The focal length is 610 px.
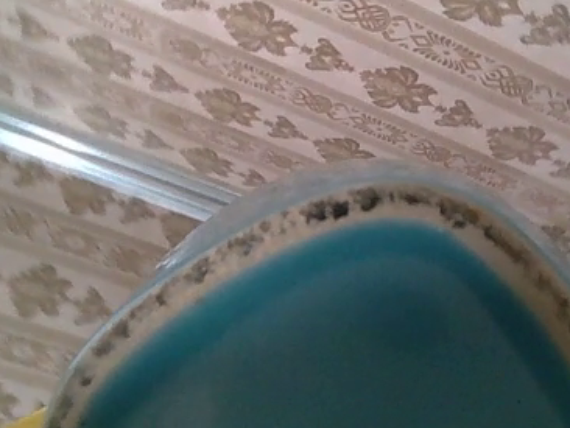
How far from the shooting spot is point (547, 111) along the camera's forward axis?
0.510 meters

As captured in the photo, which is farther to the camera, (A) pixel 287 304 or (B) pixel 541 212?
(B) pixel 541 212

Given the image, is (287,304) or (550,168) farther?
(550,168)

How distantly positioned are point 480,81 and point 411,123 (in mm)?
99

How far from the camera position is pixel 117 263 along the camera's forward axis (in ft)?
2.664

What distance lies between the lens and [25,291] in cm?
77.4

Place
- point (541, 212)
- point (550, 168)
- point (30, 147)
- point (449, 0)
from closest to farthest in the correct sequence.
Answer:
point (449, 0), point (550, 168), point (541, 212), point (30, 147)

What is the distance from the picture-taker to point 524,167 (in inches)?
23.52

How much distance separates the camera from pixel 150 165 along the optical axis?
82.9 centimetres

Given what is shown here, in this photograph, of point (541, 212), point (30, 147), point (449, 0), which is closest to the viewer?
point (449, 0)

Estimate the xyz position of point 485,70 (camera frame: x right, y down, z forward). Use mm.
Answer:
(167, -120, 489)

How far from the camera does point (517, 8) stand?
421 millimetres

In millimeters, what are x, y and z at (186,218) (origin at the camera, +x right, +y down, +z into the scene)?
(-133, 6, 855)

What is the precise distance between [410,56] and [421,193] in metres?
0.476

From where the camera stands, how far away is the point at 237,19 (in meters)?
0.527

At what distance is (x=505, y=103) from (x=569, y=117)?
58 millimetres

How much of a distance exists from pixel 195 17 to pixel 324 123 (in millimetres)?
171

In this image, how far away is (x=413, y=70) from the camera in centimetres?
51.9

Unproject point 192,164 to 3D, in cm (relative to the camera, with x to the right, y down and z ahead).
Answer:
(-11.8, -6.5, 80.6)

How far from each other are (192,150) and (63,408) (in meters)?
0.717

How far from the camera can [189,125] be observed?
28.15 inches

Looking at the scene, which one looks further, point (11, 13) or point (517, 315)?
point (11, 13)

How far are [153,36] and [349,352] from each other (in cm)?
57.1
